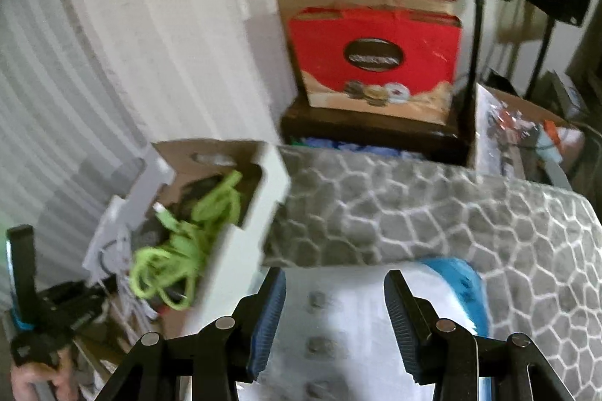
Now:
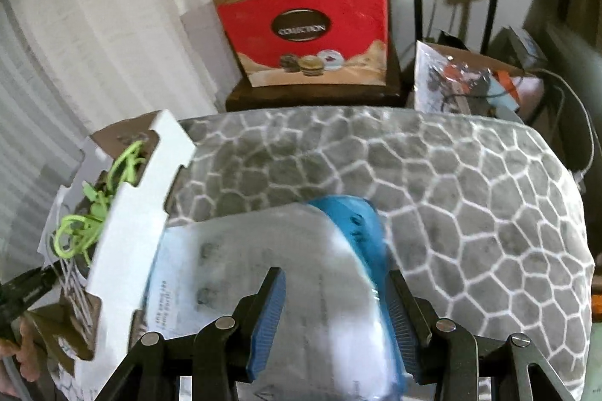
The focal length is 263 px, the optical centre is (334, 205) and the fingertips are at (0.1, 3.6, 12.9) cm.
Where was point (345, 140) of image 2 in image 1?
[447, 201]
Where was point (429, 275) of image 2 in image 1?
[510, 328]
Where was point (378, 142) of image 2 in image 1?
[475, 207]
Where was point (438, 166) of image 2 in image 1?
[520, 234]
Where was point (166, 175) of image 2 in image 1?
[265, 213]
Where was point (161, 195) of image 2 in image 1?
[259, 234]
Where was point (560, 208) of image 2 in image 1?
[600, 273]
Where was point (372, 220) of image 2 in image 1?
[476, 283]
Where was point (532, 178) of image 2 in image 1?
[583, 246]
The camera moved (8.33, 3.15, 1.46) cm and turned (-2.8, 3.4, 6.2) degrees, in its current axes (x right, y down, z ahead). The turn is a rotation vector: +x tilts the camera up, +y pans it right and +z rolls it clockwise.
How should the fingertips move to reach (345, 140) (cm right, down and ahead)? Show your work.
In image 1: (447, 201)
Lens distortion: too large to triangulate
Depth ≈ 22.6 cm
Right of the camera = (x − centre x) × depth / focal length = (345 − 334) × 22.6 / 263 = 0.9 cm
Down from the camera = (y − centre y) × depth / focal length = (140 − 205) × 22.6 / 263 = -5.6 cm
From the fingertips = (right, down, depth) − fingertips = (0.9, -5.6, 22.6) − (0.1, 3.6, 12.9) = (0.8, -9.2, 9.7) cm
Between the fingers? no
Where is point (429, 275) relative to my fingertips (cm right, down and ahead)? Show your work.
In image 1: (510, 328)
Lens distortion: too large to triangulate
Depth ≈ 16.6 cm
Right of the camera ≈ 6.4 cm
Down from the camera ≈ 4.7 cm
From the fingertips = (right, down, depth) − fingertips = (6.4, 4.7, 16.6) − (0.1, 3.6, 12.9) = (6.3, 1.1, 3.7) cm
Between the fingers? no
